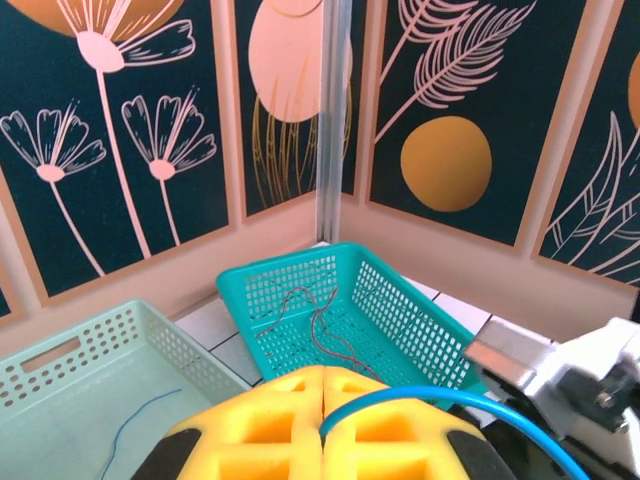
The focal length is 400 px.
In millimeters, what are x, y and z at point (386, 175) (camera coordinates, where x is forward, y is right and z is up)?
(824, 142, 139)

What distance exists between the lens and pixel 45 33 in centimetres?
43.4

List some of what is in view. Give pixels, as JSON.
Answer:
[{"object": "blue cable", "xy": [430, 397]}]

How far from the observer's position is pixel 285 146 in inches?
30.87

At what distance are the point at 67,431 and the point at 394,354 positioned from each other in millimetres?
444

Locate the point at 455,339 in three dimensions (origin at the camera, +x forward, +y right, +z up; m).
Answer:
(0.513, 0.179, -0.126)

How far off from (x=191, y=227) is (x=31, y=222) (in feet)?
0.770

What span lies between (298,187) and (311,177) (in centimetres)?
4.5

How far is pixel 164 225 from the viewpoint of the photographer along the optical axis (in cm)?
63.1

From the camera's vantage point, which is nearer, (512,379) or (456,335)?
(512,379)

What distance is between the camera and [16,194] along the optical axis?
46.2 centimetres

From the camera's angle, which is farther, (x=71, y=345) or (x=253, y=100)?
(x=253, y=100)

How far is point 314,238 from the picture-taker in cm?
96.6

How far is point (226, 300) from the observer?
21.60 inches

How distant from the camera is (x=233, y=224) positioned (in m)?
0.746

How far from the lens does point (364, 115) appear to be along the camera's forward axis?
805mm

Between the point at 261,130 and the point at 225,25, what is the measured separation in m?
0.182

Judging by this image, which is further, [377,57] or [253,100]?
[377,57]
